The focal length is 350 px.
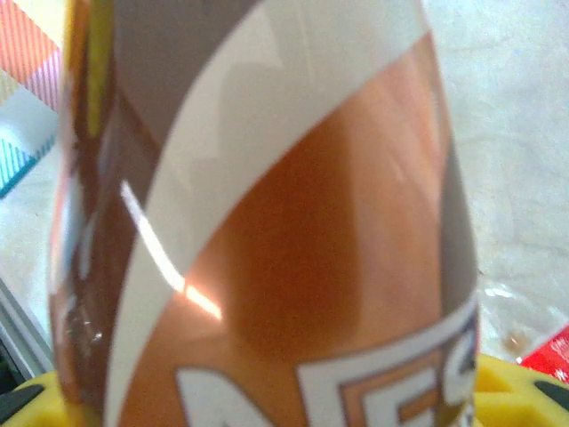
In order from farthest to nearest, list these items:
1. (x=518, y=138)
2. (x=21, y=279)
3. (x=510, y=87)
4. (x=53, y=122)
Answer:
(x=53, y=122), (x=21, y=279), (x=510, y=87), (x=518, y=138)

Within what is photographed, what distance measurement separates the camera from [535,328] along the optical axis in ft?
0.868

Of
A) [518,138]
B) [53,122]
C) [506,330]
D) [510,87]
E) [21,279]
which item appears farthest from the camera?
[53,122]

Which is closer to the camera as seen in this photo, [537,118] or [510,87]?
[537,118]

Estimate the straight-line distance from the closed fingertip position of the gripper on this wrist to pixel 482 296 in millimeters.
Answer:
256

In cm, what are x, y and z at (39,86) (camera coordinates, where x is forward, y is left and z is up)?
(58.2, 40.5, 21.5)

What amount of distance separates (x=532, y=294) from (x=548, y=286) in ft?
0.047

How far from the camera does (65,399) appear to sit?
59mm

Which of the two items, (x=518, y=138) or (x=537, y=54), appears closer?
(x=518, y=138)

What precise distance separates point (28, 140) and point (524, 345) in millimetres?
747

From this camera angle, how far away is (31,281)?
18.09 inches

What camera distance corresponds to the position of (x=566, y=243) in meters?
0.284

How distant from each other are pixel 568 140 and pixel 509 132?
47 millimetres

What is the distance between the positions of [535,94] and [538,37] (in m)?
0.082

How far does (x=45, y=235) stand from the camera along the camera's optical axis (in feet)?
1.612

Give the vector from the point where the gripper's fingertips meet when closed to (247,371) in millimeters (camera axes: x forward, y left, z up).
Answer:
(-53, 5, 17)

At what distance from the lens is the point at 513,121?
346 mm

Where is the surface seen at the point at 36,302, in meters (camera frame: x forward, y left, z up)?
(0.440, 0.310, -0.111)

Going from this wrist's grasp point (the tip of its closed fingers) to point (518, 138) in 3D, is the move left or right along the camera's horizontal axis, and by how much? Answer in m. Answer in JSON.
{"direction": "right", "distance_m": 0.230}

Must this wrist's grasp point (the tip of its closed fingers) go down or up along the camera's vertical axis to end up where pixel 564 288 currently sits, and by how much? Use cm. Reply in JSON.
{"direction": "down", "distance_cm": 2.3}

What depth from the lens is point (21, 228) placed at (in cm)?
51.6

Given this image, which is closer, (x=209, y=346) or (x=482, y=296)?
(x=209, y=346)

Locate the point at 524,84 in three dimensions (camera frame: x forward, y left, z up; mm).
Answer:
(360, -254, 135)

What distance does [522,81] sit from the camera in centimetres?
36.2

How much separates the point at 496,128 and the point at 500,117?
1.4cm

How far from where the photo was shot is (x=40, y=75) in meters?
0.576

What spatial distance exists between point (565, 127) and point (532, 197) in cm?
8.3
